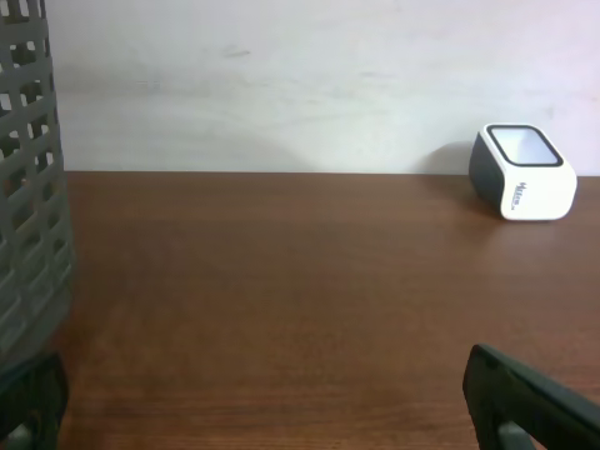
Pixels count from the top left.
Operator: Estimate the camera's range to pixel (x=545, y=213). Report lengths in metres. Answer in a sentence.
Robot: Judging by eye, pixel (x=545, y=213) is 0.523 m from the camera.
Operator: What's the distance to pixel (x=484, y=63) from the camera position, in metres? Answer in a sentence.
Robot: The picture puts pixel (x=484, y=63) at a depth of 0.579 m.
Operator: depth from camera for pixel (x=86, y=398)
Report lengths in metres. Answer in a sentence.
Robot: The camera is separated from pixel (x=86, y=398) by 0.274 m.
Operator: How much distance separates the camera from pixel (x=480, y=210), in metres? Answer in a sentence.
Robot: From the viewpoint of this photo, pixel (x=480, y=210) is 0.551 m away.
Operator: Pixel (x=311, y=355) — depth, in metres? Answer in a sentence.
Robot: The estimated depth of pixel (x=311, y=355) from the camera is 0.321 m.
